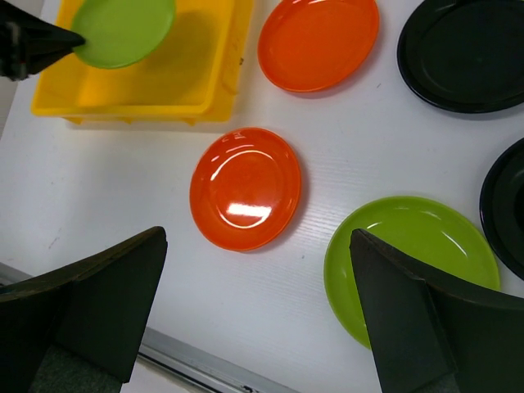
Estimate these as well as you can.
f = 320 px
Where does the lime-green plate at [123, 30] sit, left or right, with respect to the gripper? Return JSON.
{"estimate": "left"}
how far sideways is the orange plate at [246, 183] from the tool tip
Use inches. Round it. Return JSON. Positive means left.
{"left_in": 1}
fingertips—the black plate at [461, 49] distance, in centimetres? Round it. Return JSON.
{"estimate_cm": 32}
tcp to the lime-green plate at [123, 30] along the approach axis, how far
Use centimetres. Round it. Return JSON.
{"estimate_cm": 37}
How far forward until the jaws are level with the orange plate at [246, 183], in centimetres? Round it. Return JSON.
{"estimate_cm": 19}
